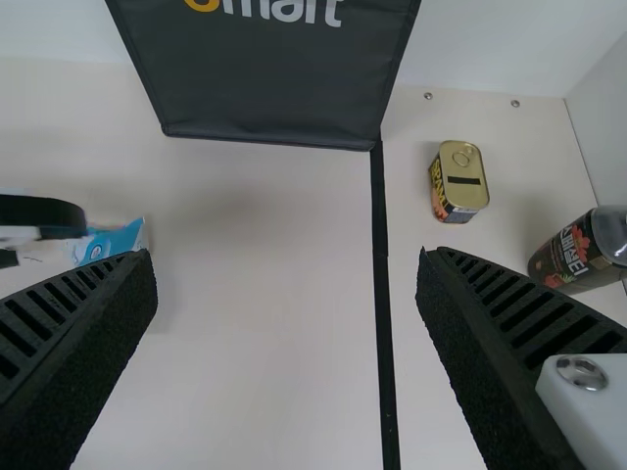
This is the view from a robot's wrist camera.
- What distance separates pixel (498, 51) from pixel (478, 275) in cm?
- The 3D distance between pixel (498, 51) and pixel (478, 275) comes to 57.0cm.
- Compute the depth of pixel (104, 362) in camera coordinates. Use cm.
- The camera is separated from pixel (104, 362) by 8.5cm.
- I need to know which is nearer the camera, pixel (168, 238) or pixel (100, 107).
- For pixel (168, 238) versus pixel (100, 107), closer to the camera is pixel (168, 238).
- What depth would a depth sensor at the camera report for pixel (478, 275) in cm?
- The estimated depth of pixel (478, 275) from the camera is 9.8cm.
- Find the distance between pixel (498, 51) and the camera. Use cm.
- Along the camera's viewing axis, pixel (498, 51) is 54.6cm out.
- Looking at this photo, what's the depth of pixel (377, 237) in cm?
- The distance from the camera to pixel (377, 237) comes out to 48.5cm.
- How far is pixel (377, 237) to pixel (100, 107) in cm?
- The estimated distance from pixel (100, 107) to pixel (377, 237) is 43.1cm.
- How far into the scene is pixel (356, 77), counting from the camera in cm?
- Measured from the camera, pixel (356, 77) is 43.4cm away.
